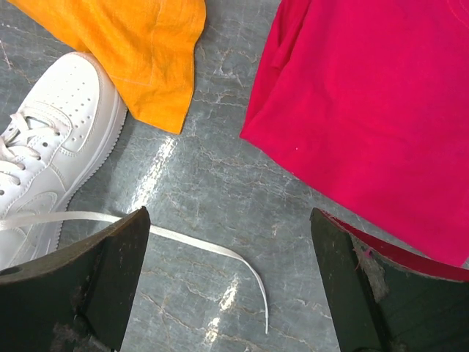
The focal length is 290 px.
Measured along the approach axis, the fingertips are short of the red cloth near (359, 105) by 15 centimetres.
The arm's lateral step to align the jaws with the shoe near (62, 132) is 15 centimetres to the left.
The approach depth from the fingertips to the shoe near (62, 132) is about 12 centimetres.
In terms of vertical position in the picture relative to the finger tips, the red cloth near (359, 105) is further up.
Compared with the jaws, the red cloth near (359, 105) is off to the right.
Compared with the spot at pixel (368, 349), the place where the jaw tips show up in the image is higher.
